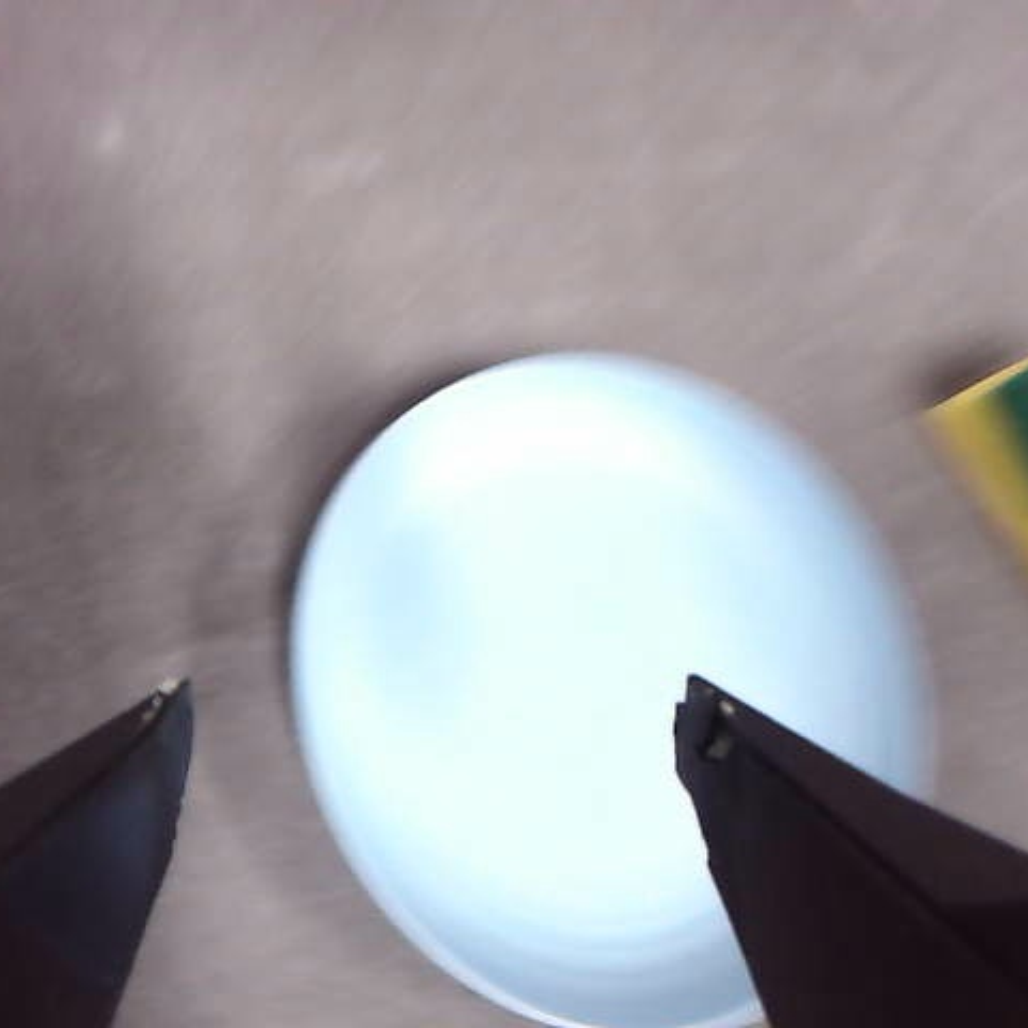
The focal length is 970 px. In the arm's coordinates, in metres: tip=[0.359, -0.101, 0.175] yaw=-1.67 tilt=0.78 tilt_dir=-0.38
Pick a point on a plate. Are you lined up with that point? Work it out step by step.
Plate: at (579, 530)
Going straight down, the gripper lands at: (292, 814)
Offset right in the picture ≈ 0.089 m
Offset up in the picture ≈ 0.090 m
Picture right, in the arm's axes = (cos(yaw), sin(yaw)) = (cos(-1.67), sin(-1.67)) = (-0.099, -0.995)
Picture up, in the arm's axes = (-sin(yaw), cos(yaw)) = (0.995, -0.099)
Move = offset right * picture right + offset up * picture up = 0.089 * (-0.099, -0.995) + 0.090 * (0.995, -0.099) = (0.081, -0.097) m
Target = tip + move = (0.359, -0.101) + (0.081, -0.097) = (0.440, -0.198) m
Length of the move = sqrt(0.081^2 + (-0.097)^2) = 0.126 m
Lined up (within 0.02 m)? 0.126 >= 0.02, so no
